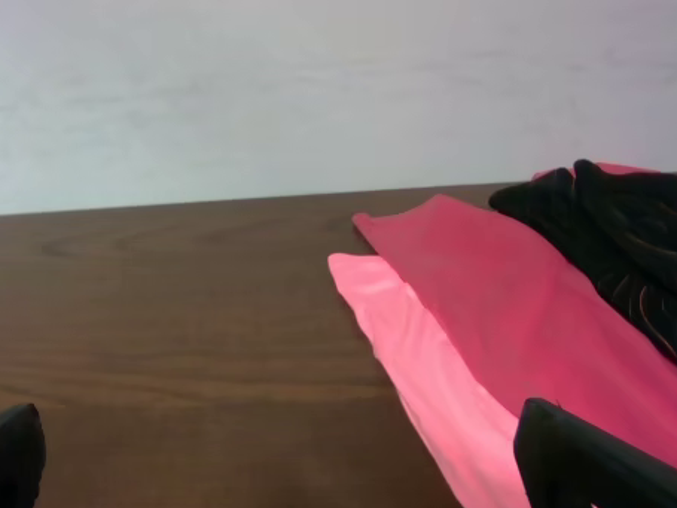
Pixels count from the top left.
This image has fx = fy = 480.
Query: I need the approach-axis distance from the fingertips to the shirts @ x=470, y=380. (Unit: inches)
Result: Roughly 7.2 in.
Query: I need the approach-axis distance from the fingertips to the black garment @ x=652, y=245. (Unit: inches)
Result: Roughly 11.9 in.
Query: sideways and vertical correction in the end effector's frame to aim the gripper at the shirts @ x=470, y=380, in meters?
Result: The gripper should go 0.126 m right and 0.127 m down.
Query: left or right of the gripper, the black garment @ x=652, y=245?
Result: From what I can see, right.
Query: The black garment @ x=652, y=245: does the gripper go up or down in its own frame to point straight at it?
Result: It's down.
